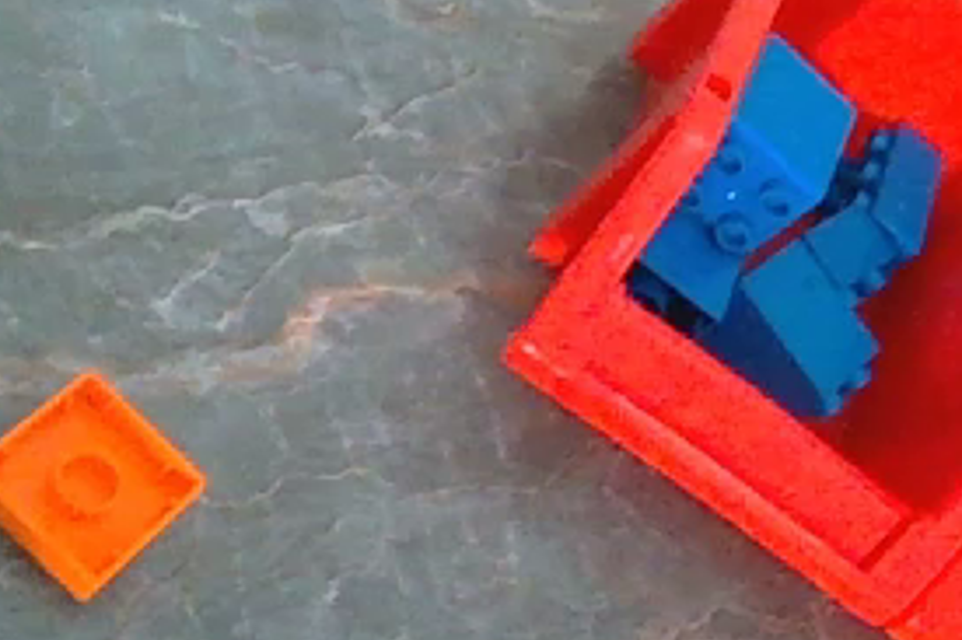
Measured across, the orange lego at (x=78, y=480) comes to 3.3 cm.
Seen from the camera, the orange lego at (x=78, y=480) lies at a depth of 26.0 cm.
